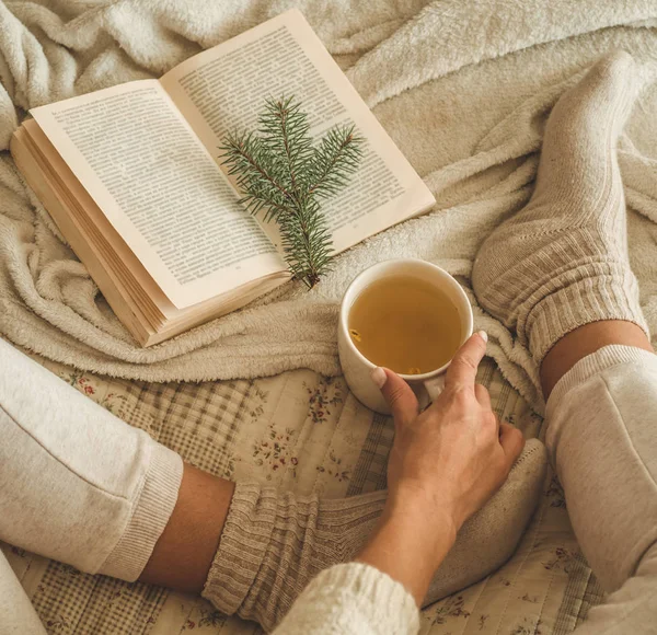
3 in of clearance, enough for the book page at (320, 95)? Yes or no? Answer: no
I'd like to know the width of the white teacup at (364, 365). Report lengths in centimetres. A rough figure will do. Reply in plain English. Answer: Measured across, the white teacup at (364, 365) comes to 9 cm.
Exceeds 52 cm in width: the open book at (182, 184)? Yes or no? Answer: no
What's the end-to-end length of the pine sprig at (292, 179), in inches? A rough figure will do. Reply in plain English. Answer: The real-world length of the pine sprig at (292, 179) comes to approximately 6 in.
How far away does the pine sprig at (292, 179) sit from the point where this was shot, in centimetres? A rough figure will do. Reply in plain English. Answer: Looking through the camera, the pine sprig at (292, 179) is about 80 cm away.
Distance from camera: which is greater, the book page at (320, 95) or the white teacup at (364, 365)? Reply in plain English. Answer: When the book page at (320, 95) and the white teacup at (364, 365) are compared by camera distance, the farther is the book page.
